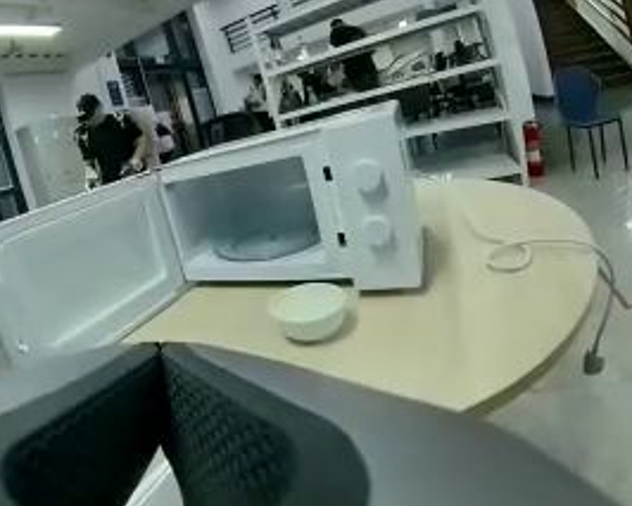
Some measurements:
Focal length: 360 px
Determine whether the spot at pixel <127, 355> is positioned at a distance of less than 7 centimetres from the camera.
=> no
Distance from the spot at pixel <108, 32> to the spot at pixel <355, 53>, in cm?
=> about 324.8 centimetres
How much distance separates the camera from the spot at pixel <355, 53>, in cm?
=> about 309.8 centimetres
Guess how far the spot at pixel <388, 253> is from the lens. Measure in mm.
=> about 543 millimetres
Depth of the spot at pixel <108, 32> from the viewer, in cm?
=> about 354.9 centimetres
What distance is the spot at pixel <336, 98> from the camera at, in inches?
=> about 127.7 inches
